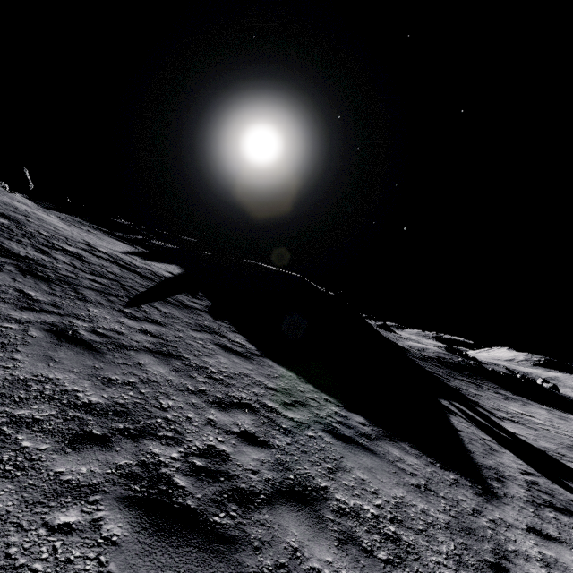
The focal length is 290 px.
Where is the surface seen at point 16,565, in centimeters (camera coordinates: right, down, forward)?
(-196, 203, 208)

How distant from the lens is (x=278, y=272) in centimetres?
3061

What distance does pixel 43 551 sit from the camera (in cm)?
222

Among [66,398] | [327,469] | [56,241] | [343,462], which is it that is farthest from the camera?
[56,241]

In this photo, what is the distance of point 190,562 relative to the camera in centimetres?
256

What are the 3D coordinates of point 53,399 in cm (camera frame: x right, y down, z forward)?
(-310, 150, 381)

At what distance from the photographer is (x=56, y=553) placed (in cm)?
224

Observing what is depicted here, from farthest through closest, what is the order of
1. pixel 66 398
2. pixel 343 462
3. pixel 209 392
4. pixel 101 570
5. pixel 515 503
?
pixel 515 503, pixel 209 392, pixel 343 462, pixel 66 398, pixel 101 570

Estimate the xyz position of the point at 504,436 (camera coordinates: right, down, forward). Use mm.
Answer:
(9274, 6379, 12188)

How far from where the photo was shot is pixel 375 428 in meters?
7.39

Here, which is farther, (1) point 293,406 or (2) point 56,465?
(1) point 293,406

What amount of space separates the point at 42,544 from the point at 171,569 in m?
1.03

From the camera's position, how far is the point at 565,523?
623 centimetres

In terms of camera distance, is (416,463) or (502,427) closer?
(416,463)

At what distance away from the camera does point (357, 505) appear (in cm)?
421

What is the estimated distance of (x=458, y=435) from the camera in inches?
382

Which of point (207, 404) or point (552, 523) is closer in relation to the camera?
point (207, 404)

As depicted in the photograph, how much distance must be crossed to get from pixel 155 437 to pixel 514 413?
79.8 feet

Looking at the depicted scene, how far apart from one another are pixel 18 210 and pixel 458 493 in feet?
81.8

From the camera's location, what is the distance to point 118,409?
414cm

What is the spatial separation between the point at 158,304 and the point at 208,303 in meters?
4.01

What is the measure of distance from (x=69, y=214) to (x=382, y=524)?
130 ft

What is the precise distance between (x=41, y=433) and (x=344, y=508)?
395 cm
